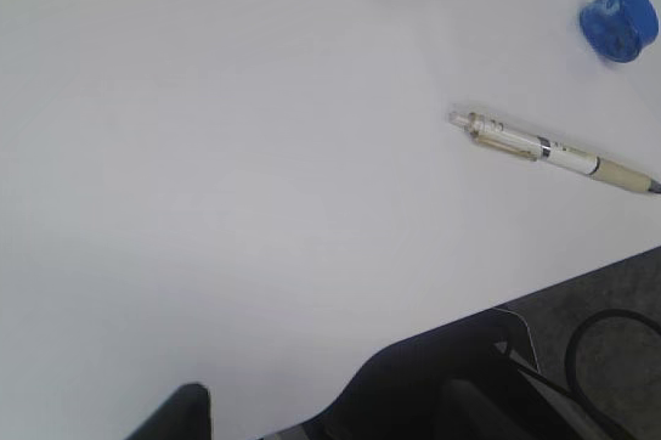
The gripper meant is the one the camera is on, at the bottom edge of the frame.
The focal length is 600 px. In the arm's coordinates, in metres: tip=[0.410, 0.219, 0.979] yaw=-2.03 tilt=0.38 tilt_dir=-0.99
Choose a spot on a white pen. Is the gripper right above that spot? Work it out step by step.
White pen: at (557, 152)
Going straight down, the gripper lands at: (244, 308)
Gap right in the picture ≈ 0.184 m
Gap up in the picture ≈ 0.091 m
Picture right, in the arm's axes = (cos(yaw), sin(yaw)) = (cos(-2.03), sin(-2.03)) = (-0.443, -0.896)
Picture up, in the arm's axes = (-sin(yaw), cos(yaw)) = (0.896, -0.443)
Move = gap right · picture right + gap up · picture up = 0.184 · (-0.443, -0.896) + 0.091 · (0.896, -0.443) = (0.000, -0.205) m
Target = tip + move = (0.410, 0.219) + (0.000, -0.205) = (0.410, 0.014) m
Distance to move = √(0.000² + (-0.205)²) = 0.205 m
Lined up (within 0.02 m)? 0.205 ≥ 0.02, so no
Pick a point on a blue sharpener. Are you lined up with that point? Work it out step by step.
Blue sharpener: at (619, 22)
Going straight down, the gripper lands at: (244, 308)
Gap right in the picture ≈ 0.211 m
Gap up in the picture ≈ 0.162 m
Picture right, in the arm's axes = (cos(yaw), sin(yaw)) = (cos(-2.03), sin(-2.03)) = (-0.443, -0.896)
Picture up, in the arm's axes = (-sin(yaw), cos(yaw)) = (0.896, -0.443)
Move = gap right · picture right + gap up · picture up = 0.211 · (-0.443, -0.896) + 0.162 · (0.896, -0.443) = (0.052, -0.261) m
Target = tip + move = (0.410, 0.219) + (0.052, -0.261) = (0.462, -0.042) m
Distance to move = √(0.052² + (-0.261)²) = 0.266 m
Lined up (within 0.02 m)? 0.266 ≥ 0.02, so no
